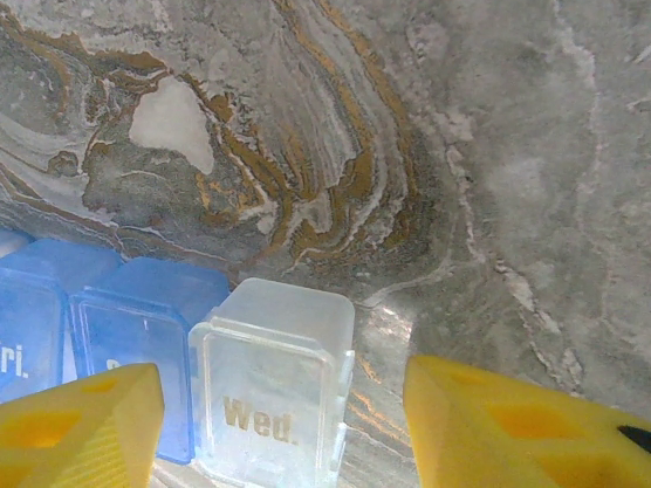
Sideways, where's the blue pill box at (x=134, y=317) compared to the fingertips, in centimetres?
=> left 3.0
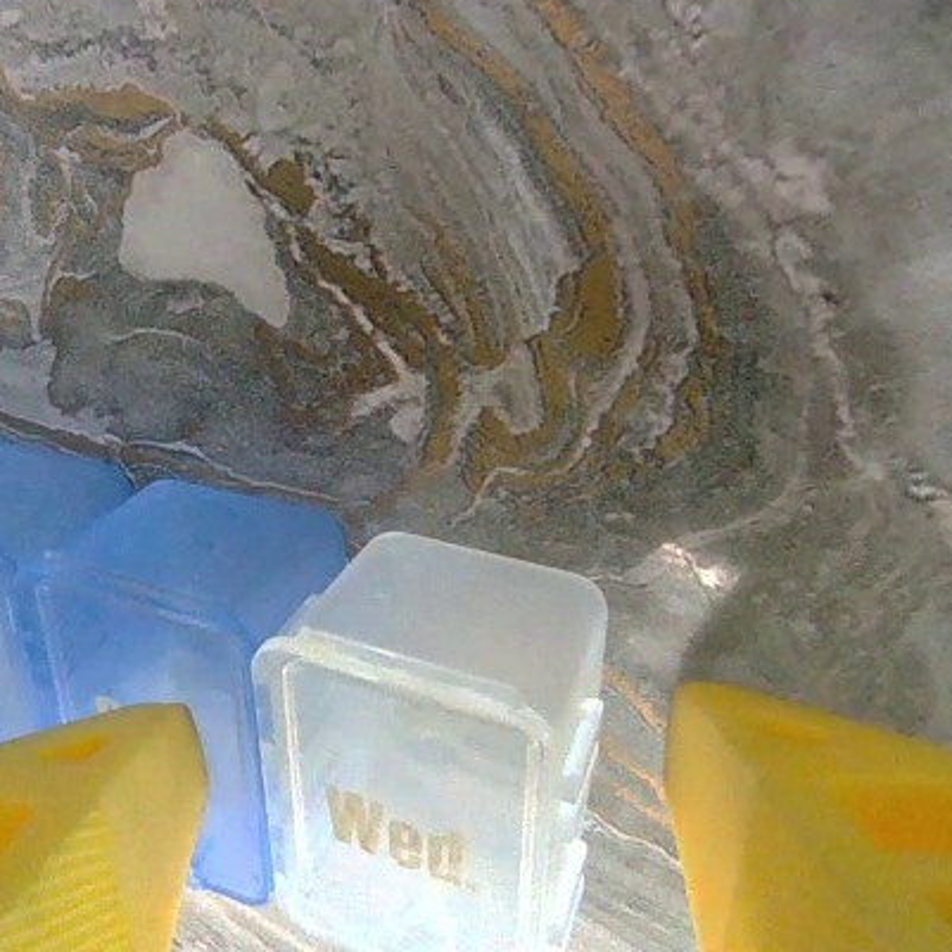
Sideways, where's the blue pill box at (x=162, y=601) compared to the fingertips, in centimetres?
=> left 2.6
